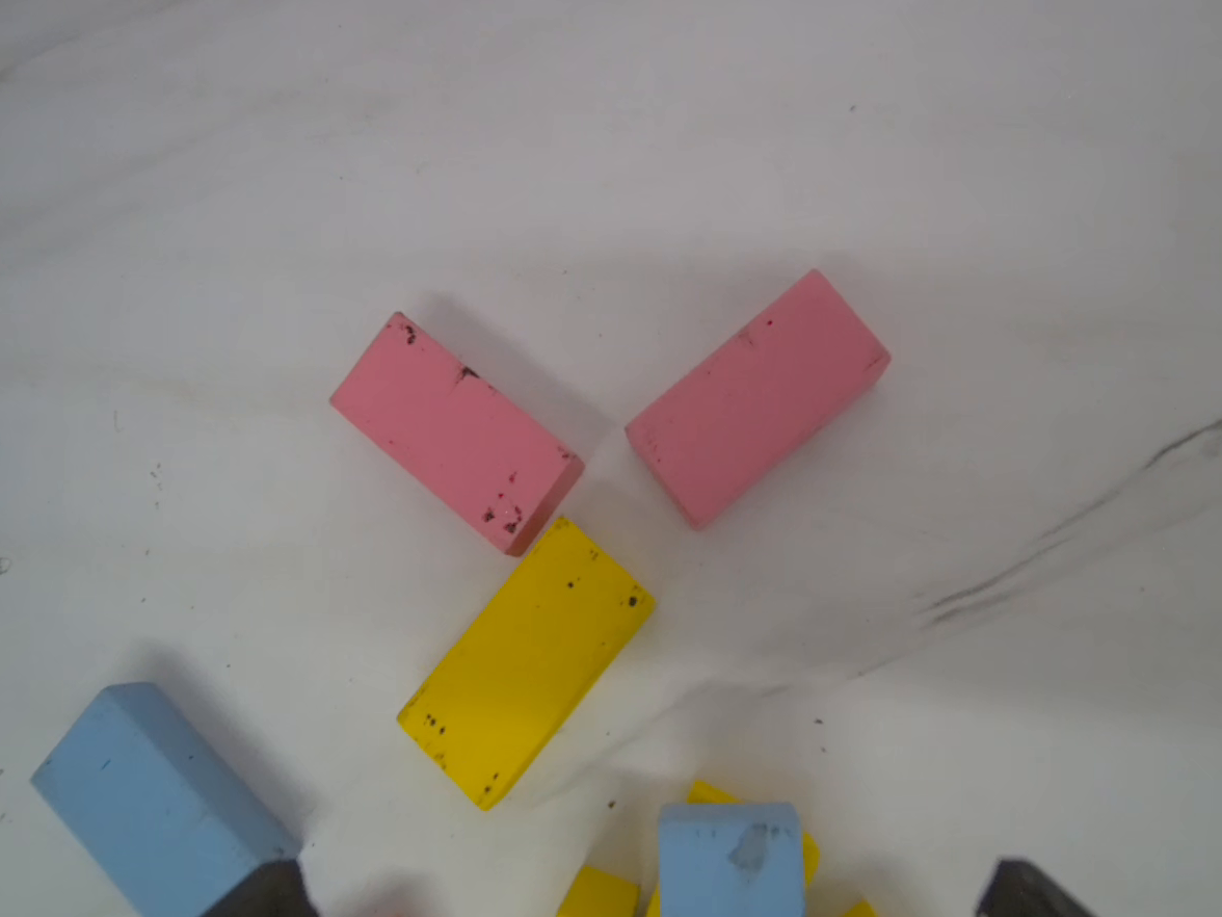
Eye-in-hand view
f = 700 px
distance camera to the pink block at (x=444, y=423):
6.9 in
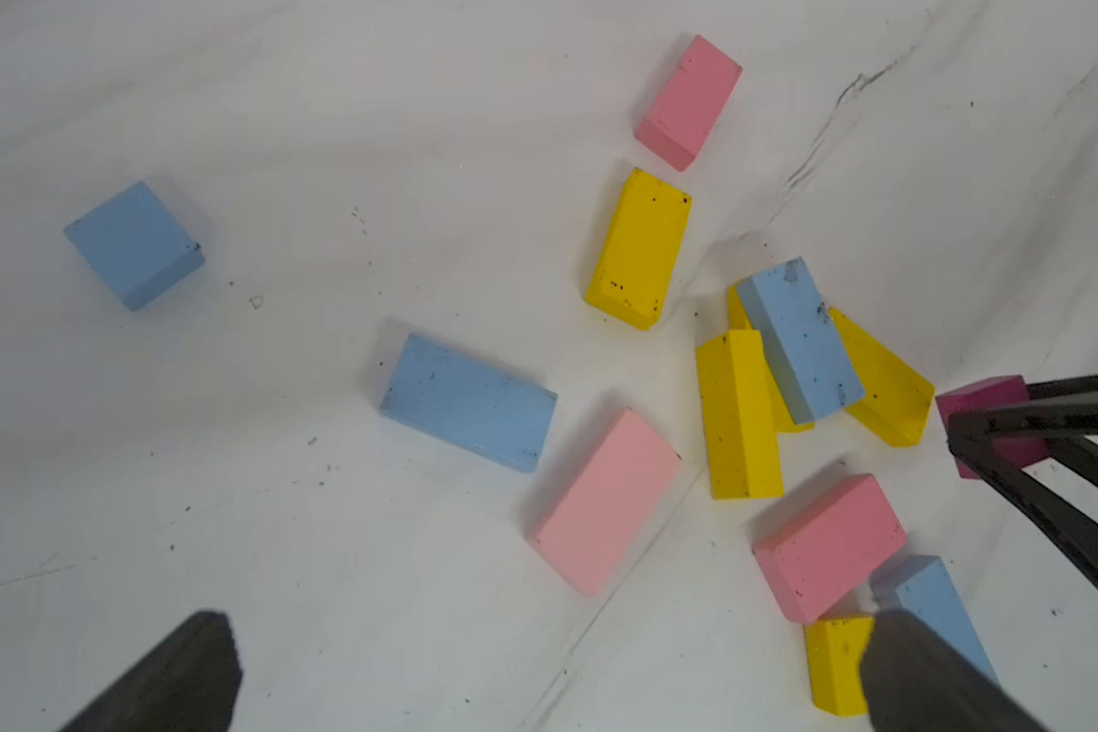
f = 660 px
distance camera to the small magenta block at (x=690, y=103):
12.2 in
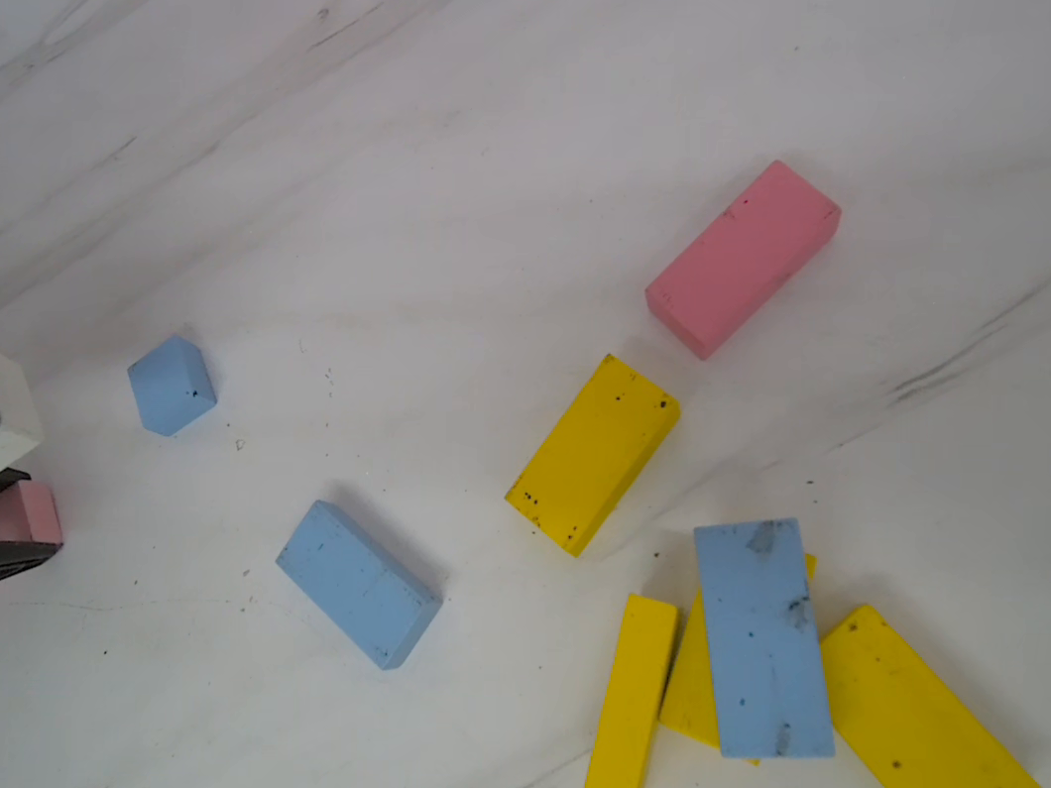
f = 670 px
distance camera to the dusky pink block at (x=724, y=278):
8.9 in
